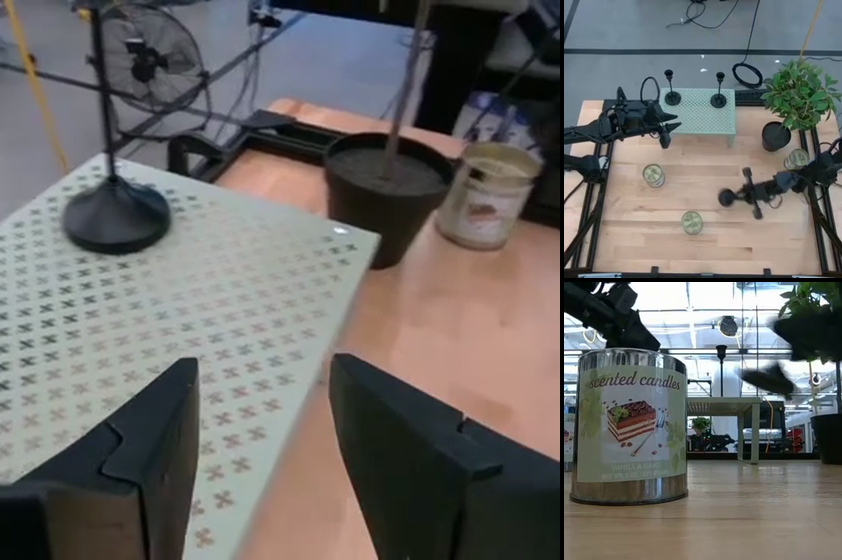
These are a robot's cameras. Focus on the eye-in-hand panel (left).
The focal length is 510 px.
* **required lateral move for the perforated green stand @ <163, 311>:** Left.
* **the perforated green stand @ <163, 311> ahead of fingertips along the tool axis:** 0.145 m.
